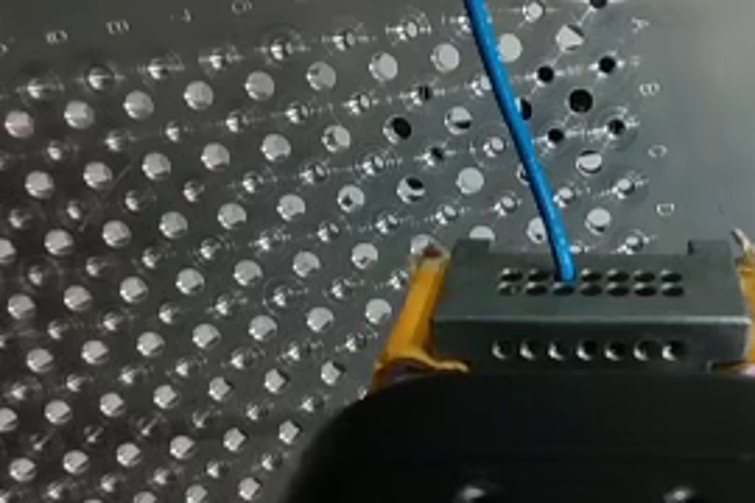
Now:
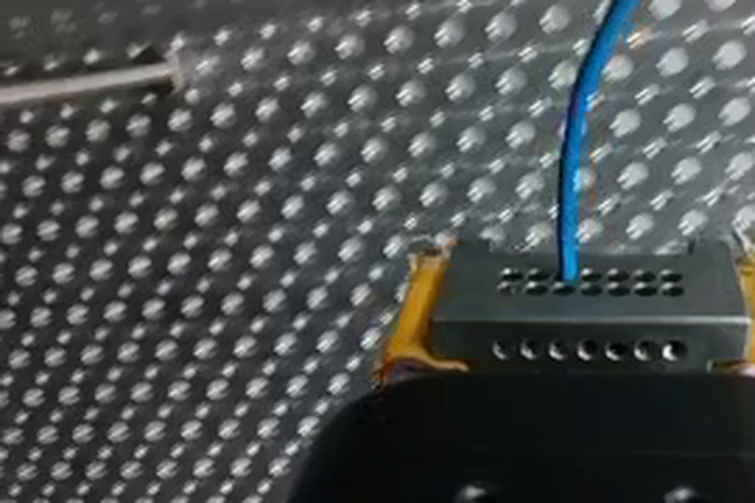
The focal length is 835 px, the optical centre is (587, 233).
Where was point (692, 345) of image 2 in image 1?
moved
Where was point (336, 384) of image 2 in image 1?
out of view
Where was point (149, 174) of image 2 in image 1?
out of view
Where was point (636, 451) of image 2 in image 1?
on the gripper
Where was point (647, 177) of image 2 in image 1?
[153, 292]
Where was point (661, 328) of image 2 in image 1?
moved
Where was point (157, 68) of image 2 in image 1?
out of view
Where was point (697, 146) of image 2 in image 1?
[200, 257]
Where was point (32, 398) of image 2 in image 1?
out of view
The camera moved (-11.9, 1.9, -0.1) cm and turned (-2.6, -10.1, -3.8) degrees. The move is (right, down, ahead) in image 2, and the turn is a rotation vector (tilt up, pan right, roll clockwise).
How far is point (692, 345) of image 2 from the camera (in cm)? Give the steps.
In image 1: it moved, so can't triangulate
Depth ≈ 12.1 cm
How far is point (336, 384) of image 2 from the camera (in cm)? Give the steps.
In image 1: out of view, so can't triangulate
Depth ≈ 36.7 cm
